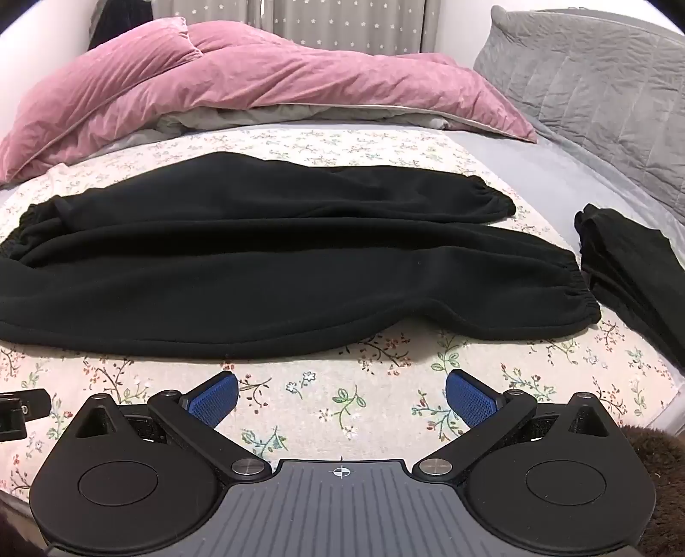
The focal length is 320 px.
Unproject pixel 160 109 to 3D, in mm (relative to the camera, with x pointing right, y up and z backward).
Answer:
(-448, 462, -581)

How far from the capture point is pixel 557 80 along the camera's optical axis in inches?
31.73

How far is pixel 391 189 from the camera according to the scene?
1.377 ft

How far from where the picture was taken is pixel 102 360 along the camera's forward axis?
0.213 m

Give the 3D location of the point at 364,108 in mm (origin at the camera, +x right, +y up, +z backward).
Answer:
(51, 496, -725)

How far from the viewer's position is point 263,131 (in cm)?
64.3

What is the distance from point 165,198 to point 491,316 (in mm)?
388

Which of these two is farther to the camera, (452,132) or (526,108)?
(526,108)

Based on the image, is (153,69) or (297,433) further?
(153,69)

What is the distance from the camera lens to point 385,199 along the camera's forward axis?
1.323ft

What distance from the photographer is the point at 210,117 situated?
0.645 m

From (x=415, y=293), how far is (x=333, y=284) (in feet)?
0.251

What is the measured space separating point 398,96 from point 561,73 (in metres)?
0.766

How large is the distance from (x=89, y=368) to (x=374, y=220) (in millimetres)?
309

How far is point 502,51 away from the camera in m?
1.067

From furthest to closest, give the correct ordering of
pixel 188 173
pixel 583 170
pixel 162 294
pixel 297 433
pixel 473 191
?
pixel 583 170, pixel 473 191, pixel 188 173, pixel 162 294, pixel 297 433

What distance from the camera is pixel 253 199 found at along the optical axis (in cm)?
33.1

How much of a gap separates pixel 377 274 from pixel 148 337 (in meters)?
0.210

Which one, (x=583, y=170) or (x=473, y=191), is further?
(x=583, y=170)

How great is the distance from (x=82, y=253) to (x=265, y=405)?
0.979 ft

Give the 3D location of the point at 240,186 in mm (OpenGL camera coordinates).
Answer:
(-124, 135, -352)

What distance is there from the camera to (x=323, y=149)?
1.884 feet

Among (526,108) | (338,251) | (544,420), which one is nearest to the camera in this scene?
(544,420)
